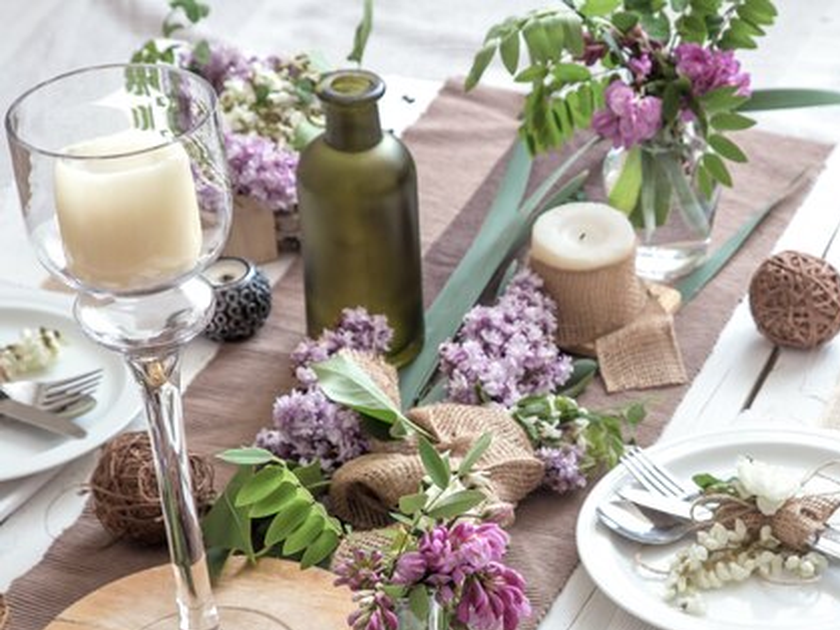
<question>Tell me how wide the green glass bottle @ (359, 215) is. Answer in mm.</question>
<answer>80 mm.</answer>
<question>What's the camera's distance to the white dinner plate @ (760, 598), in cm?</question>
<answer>178.1 cm.</answer>
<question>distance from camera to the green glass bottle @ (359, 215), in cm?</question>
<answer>192.9 cm.</answer>
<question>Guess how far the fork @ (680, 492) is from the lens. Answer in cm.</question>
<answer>184.3 cm.</answer>
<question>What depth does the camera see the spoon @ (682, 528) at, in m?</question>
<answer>1.824 m.</answer>
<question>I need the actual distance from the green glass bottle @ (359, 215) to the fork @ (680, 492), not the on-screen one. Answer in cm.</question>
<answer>30.0 cm.</answer>
